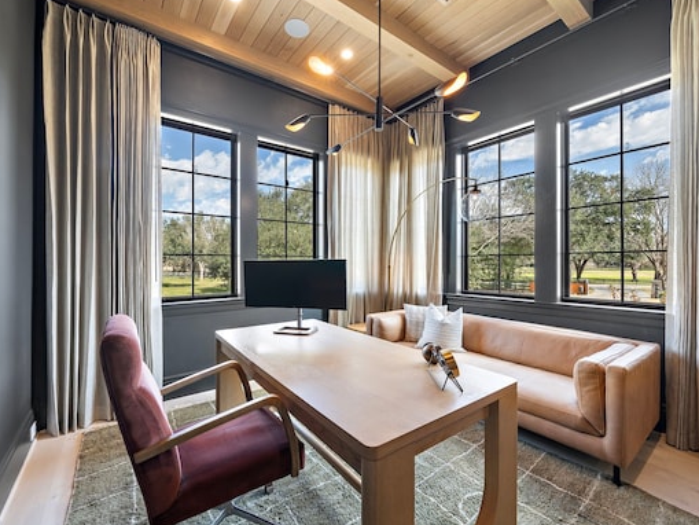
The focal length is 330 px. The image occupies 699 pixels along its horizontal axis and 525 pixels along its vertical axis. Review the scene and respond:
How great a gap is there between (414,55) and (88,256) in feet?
10.3

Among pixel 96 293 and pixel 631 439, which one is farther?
pixel 96 293

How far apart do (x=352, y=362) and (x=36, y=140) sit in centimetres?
264

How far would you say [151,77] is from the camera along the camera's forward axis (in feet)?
8.77

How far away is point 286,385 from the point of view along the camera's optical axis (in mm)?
1247

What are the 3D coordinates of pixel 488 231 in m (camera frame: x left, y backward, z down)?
(-1.45, -3.47, -0.31)

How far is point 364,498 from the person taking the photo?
0.87 meters

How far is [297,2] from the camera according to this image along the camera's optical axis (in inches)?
102

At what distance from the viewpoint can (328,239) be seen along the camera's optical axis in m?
3.77

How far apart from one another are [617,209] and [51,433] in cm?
446

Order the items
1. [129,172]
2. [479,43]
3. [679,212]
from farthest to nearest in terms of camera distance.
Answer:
[479,43]
[129,172]
[679,212]

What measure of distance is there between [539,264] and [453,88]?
178cm

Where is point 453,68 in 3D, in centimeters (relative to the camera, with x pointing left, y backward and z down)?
(-103, -334, -191)

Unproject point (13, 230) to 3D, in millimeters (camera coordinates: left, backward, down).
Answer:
(1933, -1892, -181)

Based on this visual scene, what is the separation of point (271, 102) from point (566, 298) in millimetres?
3387

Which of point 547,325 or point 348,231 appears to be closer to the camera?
point 547,325

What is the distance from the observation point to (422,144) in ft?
12.5

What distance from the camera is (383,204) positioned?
13.9 feet

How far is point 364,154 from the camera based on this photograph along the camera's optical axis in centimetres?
404

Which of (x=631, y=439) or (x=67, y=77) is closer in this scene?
(x=631, y=439)

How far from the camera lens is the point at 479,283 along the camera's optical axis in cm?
354

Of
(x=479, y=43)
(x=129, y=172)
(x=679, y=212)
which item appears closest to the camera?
(x=679, y=212)

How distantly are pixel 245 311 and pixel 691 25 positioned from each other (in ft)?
12.9
